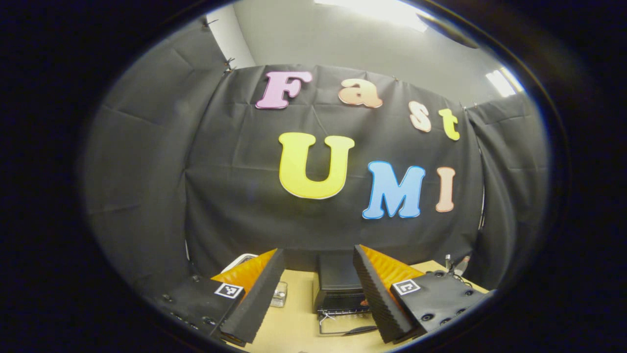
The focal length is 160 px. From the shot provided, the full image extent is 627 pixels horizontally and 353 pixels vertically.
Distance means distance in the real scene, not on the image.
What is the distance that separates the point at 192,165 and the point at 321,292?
2.870 feet

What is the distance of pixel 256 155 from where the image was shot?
2.293ft

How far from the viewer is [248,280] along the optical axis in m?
0.085

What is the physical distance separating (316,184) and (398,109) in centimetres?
69.9

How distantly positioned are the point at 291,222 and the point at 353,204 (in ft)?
0.987

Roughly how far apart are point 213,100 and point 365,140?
3.049 ft

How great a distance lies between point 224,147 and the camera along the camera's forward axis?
0.688m

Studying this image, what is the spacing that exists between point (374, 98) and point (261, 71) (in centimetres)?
73.9

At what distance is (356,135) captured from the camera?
2.388 feet

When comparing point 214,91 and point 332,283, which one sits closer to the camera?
point 332,283

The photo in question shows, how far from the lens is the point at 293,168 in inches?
27.47

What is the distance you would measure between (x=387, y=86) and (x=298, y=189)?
2.947ft

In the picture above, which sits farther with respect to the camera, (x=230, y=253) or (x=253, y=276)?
(x=230, y=253)

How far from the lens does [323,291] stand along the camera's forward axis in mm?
334

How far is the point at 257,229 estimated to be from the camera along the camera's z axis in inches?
26.30

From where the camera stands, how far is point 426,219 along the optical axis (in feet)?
2.268

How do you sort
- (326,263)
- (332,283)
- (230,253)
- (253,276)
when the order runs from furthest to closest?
(230,253) → (326,263) → (332,283) → (253,276)

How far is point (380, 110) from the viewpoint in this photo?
2.409 ft

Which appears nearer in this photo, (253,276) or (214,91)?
(253,276)

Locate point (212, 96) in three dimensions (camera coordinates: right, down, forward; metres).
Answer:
(-0.632, -0.593, 0.693)

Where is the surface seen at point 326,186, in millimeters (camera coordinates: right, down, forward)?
(57, 31, 695)

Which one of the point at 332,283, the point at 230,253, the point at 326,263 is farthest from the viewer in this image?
the point at 230,253

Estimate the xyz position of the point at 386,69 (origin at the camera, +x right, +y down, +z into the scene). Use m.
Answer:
(0.517, -0.884, 0.750)
